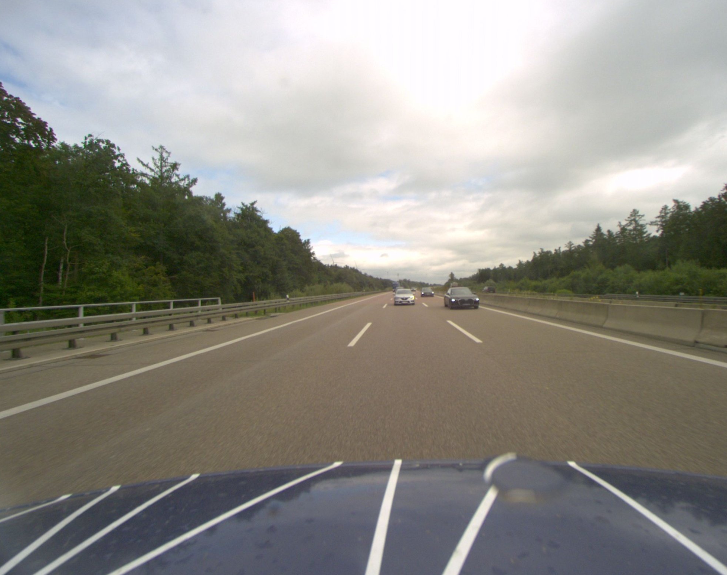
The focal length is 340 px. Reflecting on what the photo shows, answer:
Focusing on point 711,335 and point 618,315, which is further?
point 618,315

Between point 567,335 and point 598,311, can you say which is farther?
point 598,311

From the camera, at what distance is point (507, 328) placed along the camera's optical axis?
12.1 m

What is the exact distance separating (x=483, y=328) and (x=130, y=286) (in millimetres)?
40929

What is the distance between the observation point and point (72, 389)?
677 centimetres

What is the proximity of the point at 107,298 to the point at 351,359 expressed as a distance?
137 feet

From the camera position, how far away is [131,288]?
131 ft

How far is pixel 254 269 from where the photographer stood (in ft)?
231

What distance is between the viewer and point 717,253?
2784 inches

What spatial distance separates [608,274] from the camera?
71.8m

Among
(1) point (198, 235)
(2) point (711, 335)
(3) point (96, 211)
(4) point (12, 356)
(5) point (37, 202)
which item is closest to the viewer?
(2) point (711, 335)

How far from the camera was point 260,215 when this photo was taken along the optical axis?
77.7 m

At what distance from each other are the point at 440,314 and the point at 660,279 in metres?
56.0

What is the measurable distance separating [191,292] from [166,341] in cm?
4615

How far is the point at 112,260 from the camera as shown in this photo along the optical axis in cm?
3959

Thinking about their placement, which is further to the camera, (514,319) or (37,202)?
(37,202)

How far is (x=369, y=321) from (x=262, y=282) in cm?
5854

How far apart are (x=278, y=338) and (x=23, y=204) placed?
41.8 metres

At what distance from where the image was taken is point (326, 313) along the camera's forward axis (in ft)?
78.1

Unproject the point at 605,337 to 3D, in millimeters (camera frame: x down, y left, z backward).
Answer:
(1511, -7325, -9415)

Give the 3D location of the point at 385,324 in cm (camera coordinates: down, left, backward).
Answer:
(165, -109, -1517)

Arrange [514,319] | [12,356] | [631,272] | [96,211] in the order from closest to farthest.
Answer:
[12,356] < [514,319] < [96,211] < [631,272]

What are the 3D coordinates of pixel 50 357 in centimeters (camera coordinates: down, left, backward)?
(183, 805, -974)
